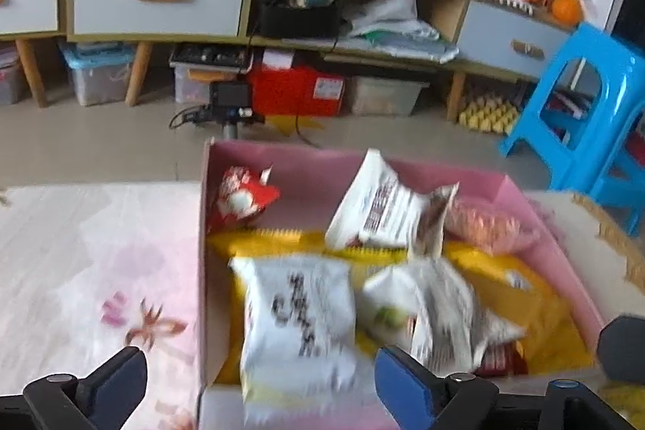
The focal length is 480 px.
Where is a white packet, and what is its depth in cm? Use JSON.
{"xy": [381, 213], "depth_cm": 28.8}
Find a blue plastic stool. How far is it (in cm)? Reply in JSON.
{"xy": [636, 84], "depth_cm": 77.7}
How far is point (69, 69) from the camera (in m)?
1.068
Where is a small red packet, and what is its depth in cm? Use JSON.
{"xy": [243, 196], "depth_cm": 29.7}
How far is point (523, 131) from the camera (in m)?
1.122
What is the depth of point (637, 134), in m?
1.327
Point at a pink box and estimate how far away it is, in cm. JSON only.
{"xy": [314, 179], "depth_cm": 35.0}
